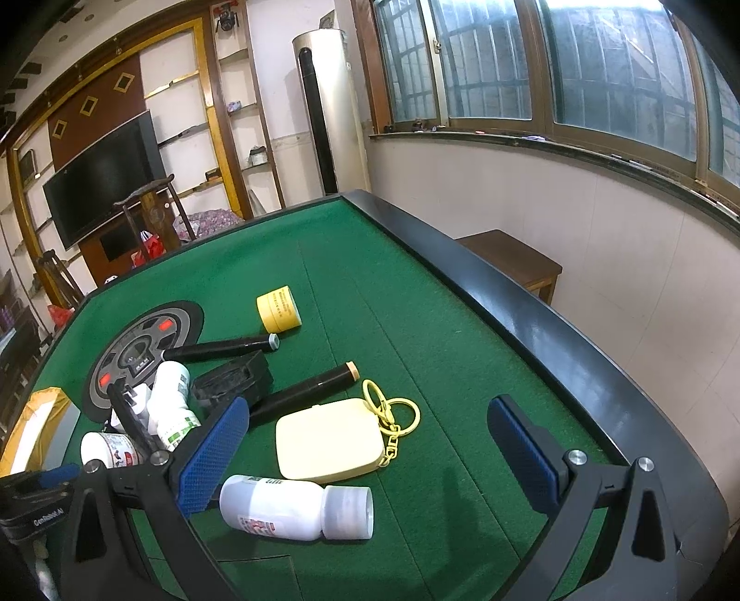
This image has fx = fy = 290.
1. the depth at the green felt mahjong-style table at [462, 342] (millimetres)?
That's 216 mm.
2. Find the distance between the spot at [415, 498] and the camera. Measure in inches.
Close to 5 in.
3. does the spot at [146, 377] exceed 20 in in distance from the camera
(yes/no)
no
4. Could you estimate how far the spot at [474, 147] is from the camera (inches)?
About 39 in from the camera.
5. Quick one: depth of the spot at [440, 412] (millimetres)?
Estimated at 170 mm.
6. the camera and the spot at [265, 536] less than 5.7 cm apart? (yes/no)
no
